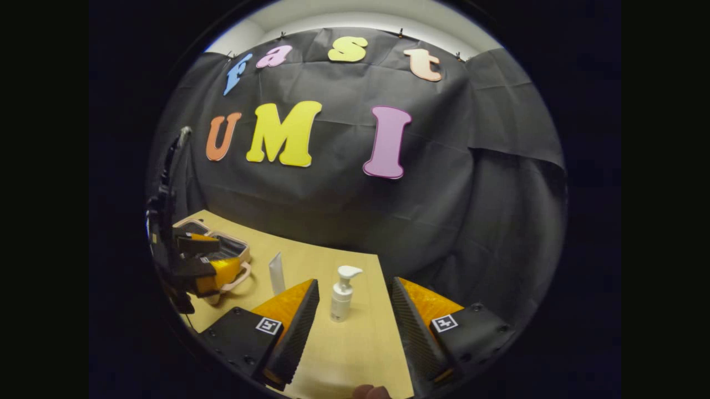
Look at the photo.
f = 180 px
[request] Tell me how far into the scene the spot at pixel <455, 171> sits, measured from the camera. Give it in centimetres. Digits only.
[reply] 73.8
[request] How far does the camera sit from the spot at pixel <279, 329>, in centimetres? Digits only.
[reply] 6.9
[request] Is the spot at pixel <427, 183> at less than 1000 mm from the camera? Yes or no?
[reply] Yes.
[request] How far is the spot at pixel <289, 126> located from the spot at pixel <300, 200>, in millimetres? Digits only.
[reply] 398
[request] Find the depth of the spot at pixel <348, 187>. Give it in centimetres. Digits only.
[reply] 77.5
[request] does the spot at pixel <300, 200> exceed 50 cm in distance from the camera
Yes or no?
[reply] Yes.
